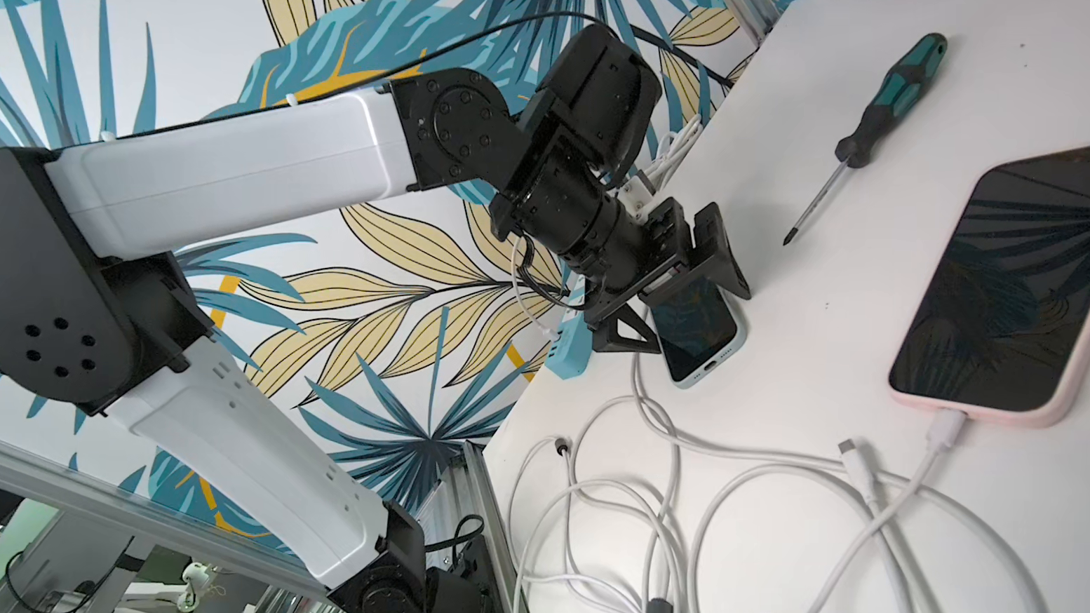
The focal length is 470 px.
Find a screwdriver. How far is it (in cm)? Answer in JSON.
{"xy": [910, 74], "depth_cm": 35.0}
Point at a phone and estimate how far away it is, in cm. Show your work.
Pixel: (998, 343)
Edges: (970, 415), (1075, 148)
Span in the image = sqrt((1075 - 970)^2 + (415 - 148)^2) = 287 px
True span: about 15.2 cm
Distance = focal length * true span / span in the image = 470 * 15.2 / 287 = 24.9 cm
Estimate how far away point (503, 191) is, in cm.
33.3
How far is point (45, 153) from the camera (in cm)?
24.2
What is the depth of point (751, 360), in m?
0.368
